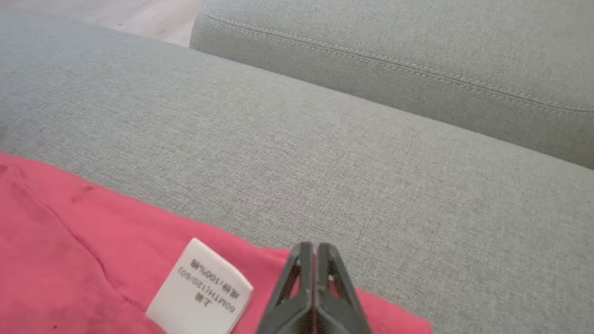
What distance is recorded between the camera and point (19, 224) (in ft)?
0.579

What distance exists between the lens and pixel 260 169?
0.735ft

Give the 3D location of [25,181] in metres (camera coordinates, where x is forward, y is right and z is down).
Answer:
(0.190, -0.144, 0.008)

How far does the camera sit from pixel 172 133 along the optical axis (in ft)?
0.804

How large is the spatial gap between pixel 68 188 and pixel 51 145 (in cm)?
5.9

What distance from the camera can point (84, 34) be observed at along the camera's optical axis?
351 mm

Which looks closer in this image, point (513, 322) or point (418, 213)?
point (513, 322)

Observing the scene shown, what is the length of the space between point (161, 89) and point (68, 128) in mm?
73

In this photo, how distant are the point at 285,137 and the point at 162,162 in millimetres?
81

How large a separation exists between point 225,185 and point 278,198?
0.106 feet

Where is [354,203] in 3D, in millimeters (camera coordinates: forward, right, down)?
(207, 34, 22)

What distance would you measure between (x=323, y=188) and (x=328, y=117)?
7.7cm

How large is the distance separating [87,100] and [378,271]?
237 millimetres

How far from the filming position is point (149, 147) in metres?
0.233

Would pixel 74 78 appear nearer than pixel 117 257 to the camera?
No

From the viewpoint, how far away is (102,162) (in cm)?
22.0

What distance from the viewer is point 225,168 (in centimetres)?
22.3

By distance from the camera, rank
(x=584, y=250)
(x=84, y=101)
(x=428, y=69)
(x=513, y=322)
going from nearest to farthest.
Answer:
(x=513, y=322) → (x=584, y=250) → (x=84, y=101) → (x=428, y=69)

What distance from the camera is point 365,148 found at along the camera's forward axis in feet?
0.812

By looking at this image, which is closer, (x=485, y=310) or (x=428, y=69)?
(x=485, y=310)

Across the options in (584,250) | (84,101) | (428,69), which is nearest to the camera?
(584,250)

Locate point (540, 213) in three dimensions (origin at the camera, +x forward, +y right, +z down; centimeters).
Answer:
(20.5, 14.7, 2.8)

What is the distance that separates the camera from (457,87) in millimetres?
351
